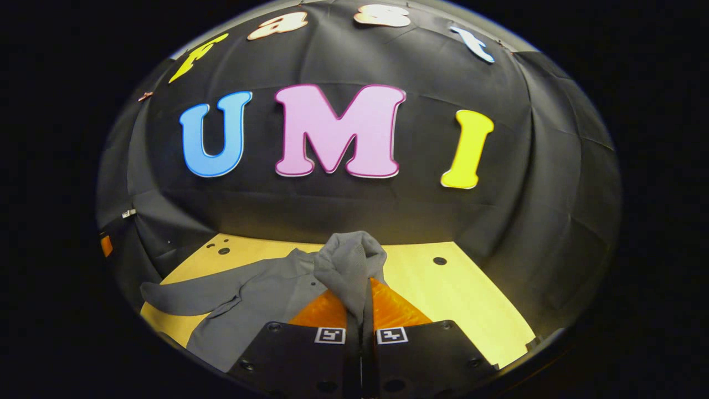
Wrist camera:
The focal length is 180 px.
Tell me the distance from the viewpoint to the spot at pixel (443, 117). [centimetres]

41.5

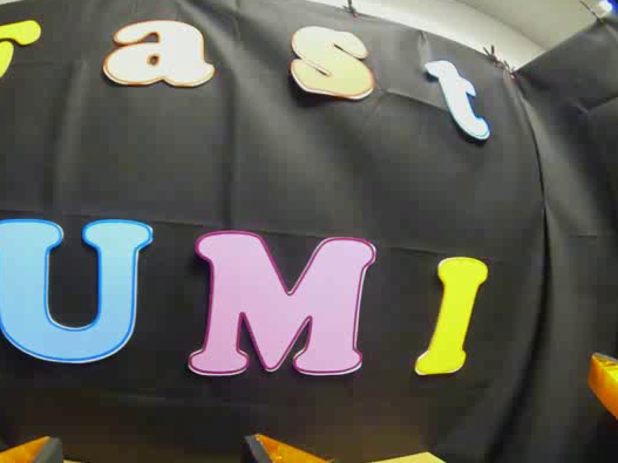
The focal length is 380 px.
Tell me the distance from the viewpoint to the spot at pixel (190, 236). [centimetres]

67.2

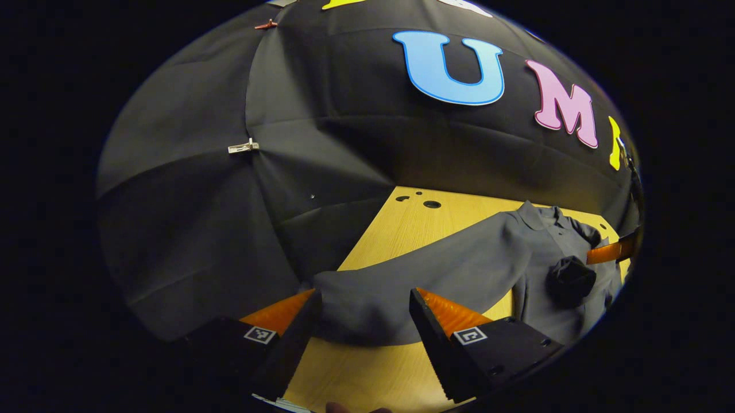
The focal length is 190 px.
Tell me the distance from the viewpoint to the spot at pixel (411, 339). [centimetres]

15.5

